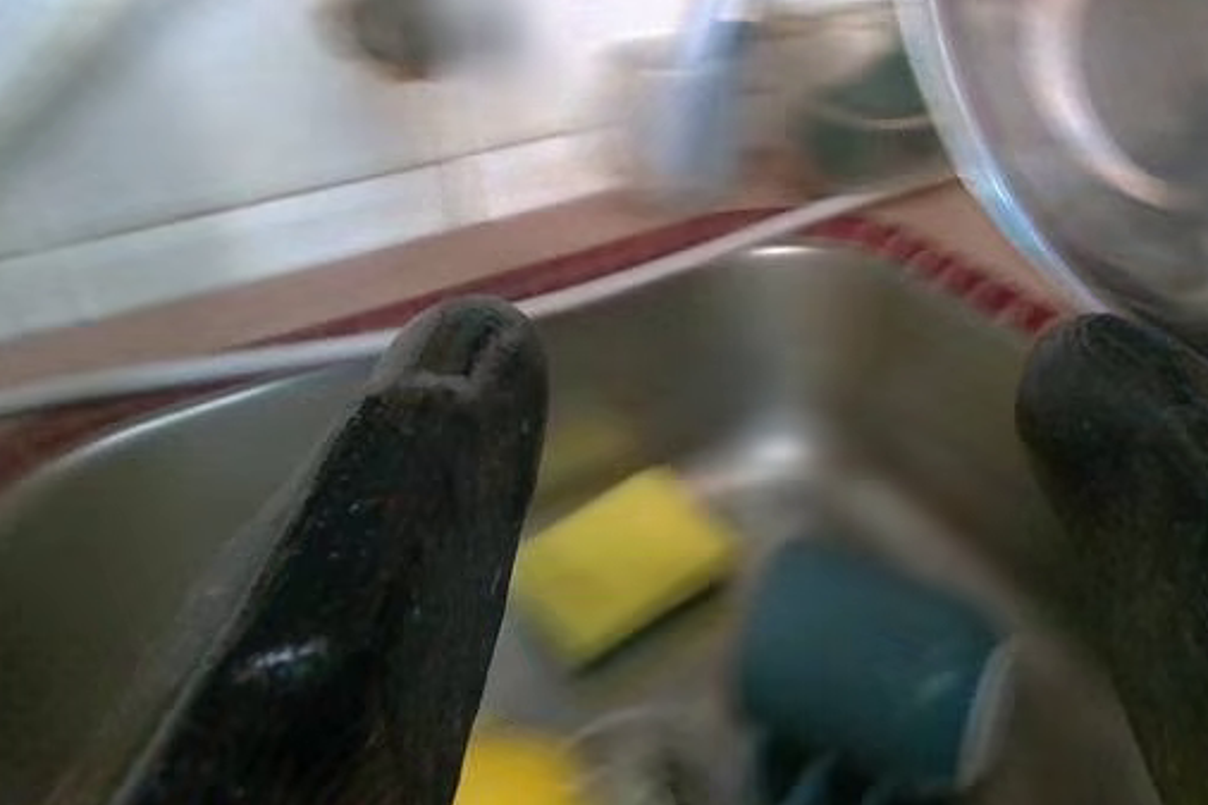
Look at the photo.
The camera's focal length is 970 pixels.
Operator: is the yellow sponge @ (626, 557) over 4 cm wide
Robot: Yep.
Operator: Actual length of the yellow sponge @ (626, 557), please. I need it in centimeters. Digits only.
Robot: 10.0
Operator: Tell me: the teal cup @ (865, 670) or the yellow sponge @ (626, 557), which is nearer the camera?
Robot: teal cup
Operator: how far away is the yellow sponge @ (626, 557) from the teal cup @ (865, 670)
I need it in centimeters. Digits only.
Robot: 14.5
